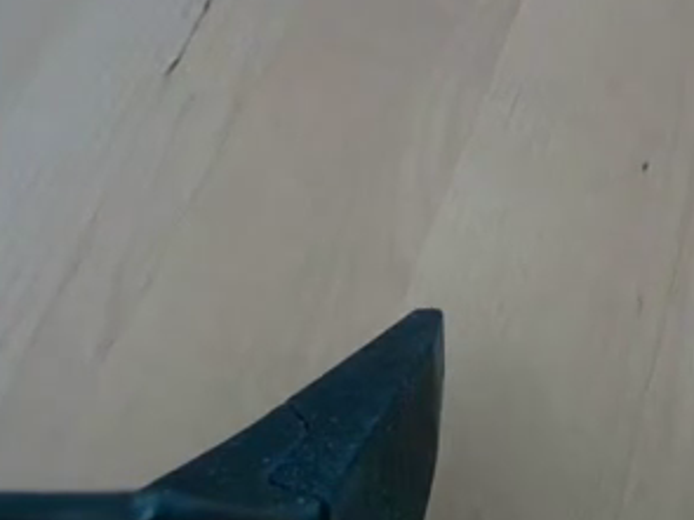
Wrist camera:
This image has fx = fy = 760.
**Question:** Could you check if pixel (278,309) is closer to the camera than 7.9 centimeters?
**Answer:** No.

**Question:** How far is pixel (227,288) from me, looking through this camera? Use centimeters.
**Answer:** Approximately 15.0 centimeters.

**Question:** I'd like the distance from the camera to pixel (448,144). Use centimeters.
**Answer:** Roughly 15.3 centimeters from the viewpoint.

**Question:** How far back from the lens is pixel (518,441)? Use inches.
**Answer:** It's about 5.1 inches away.

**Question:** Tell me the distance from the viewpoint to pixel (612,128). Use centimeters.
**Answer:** Close to 14.8 centimeters.

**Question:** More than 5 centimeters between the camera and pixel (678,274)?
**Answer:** Yes.

